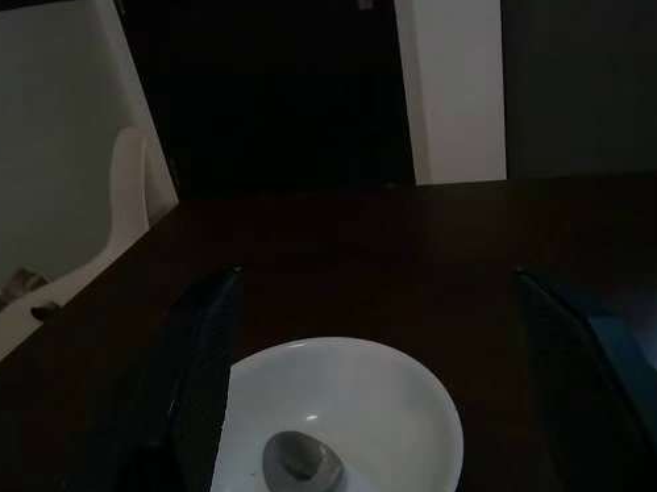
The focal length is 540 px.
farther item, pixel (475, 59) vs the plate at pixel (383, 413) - Pixel (475, 59)
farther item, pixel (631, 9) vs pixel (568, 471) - Pixel (631, 9)
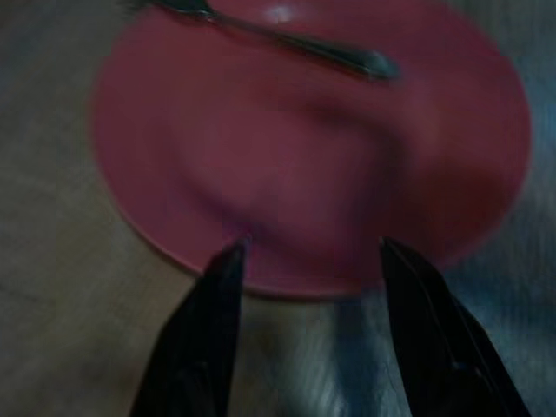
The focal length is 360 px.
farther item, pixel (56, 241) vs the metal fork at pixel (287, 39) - The metal fork at pixel (287, 39)
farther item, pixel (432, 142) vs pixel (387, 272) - Pixel (432, 142)
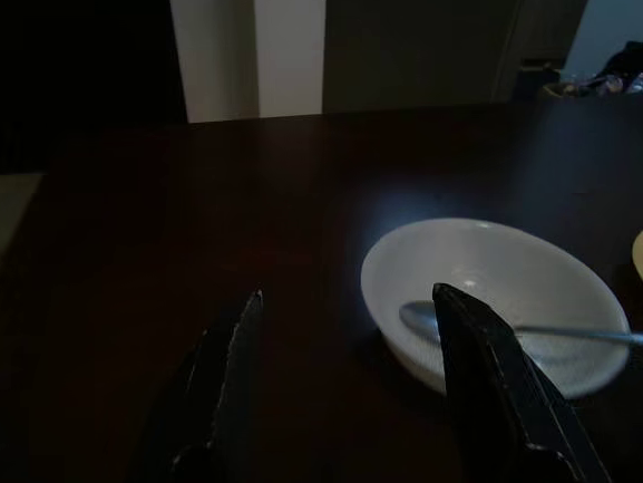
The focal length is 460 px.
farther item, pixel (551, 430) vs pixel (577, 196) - Pixel (577, 196)
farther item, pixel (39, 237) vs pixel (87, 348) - Pixel (39, 237)
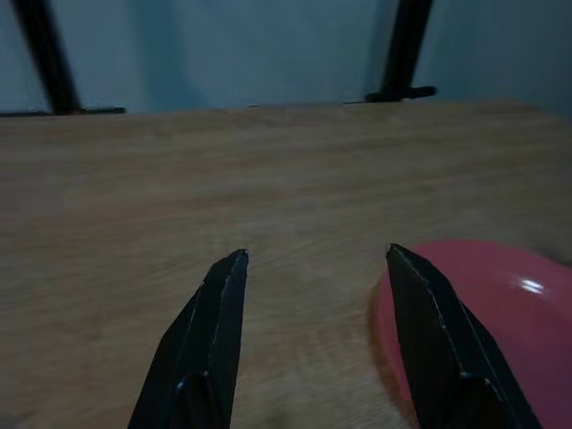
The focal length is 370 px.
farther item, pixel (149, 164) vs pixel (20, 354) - Pixel (149, 164)
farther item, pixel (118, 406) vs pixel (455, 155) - Pixel (455, 155)
